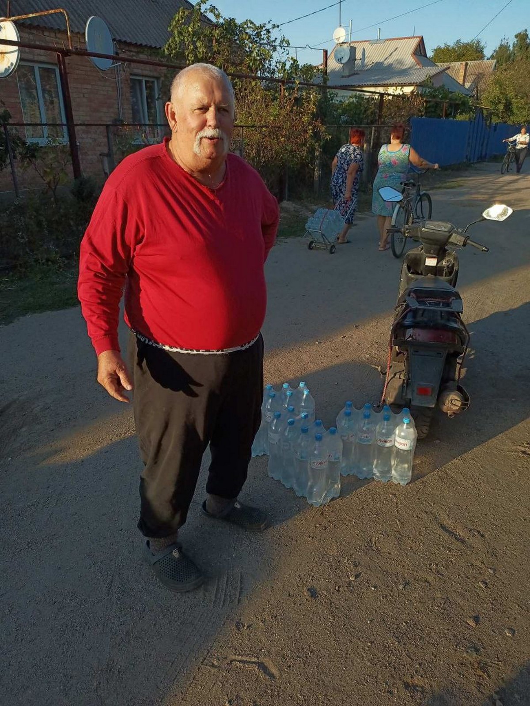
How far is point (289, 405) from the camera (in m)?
3.42
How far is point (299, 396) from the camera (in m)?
3.53
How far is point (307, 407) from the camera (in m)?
3.49
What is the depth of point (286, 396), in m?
3.44
